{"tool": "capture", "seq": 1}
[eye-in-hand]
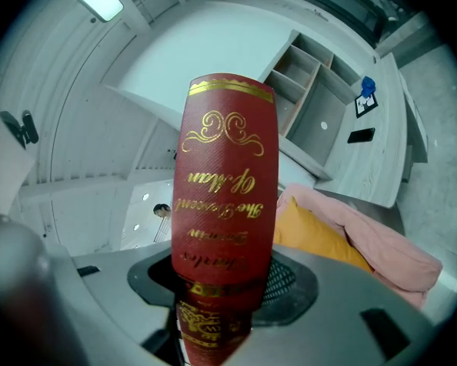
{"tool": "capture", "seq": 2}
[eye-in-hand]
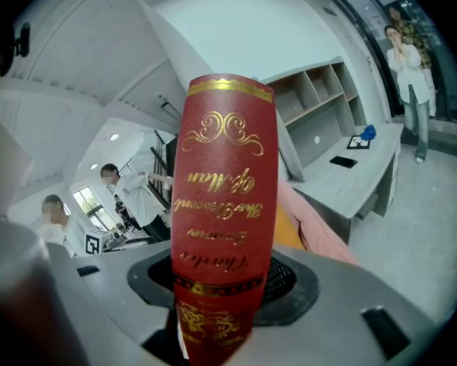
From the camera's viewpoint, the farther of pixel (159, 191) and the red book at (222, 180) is pixel (159, 191).
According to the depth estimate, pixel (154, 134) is 467.7 centimeters from the camera.
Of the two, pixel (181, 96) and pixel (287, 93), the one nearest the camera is pixel (287, 93).
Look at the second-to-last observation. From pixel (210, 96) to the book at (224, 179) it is 4.9 centimeters.
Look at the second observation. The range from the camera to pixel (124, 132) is 346.1 centimeters.
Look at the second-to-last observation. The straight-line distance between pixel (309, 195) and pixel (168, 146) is 300.1 centimeters.
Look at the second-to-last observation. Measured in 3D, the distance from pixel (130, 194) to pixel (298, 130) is 276.3 centimeters.
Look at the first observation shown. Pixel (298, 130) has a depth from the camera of 58.4 centimeters.
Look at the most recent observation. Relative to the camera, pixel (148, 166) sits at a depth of 379.8 centimeters.
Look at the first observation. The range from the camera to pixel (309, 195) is 47.3 centimeters.
